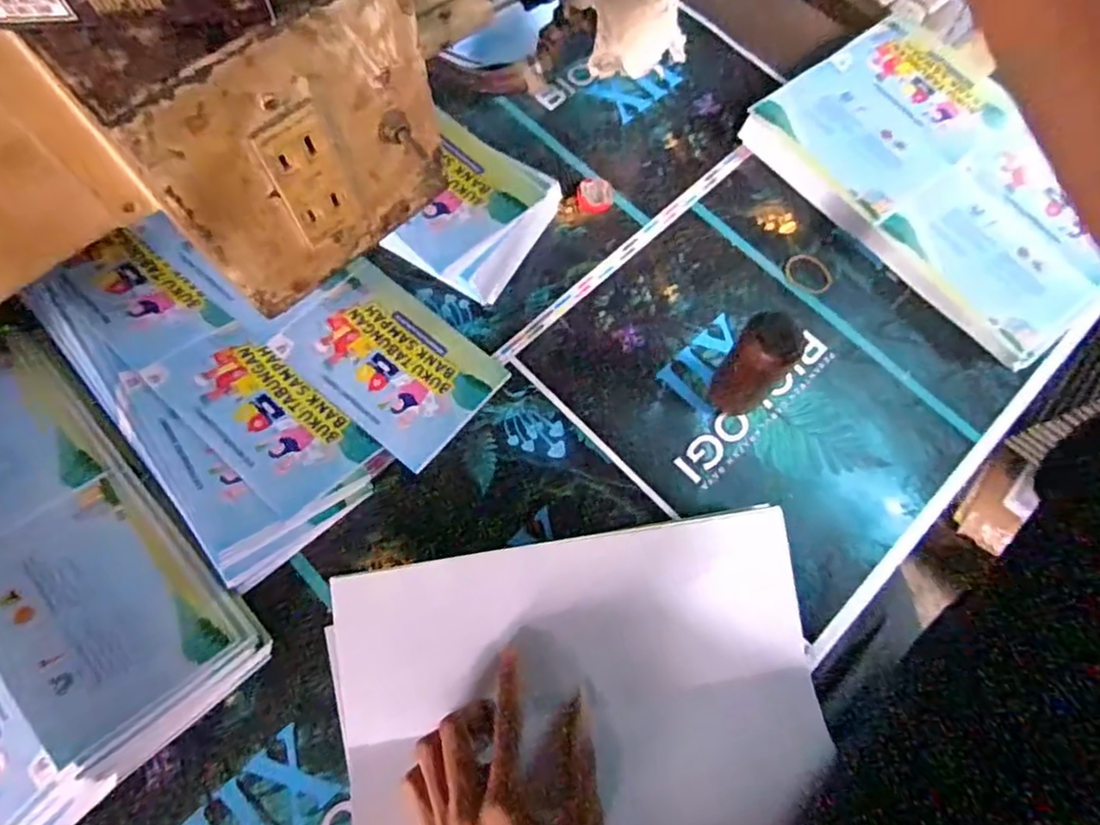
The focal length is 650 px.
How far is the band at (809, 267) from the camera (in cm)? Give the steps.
Opposite edges: (787, 259), (830, 288)
Physical span: about 4.5 cm
Span in the image = sqrt((830 - 787)^2 + (288 - 259)^2) = 52 px
Depth = focal length * physical span / span in the image = 650 * 4.5 / 52 = 56.2 cm
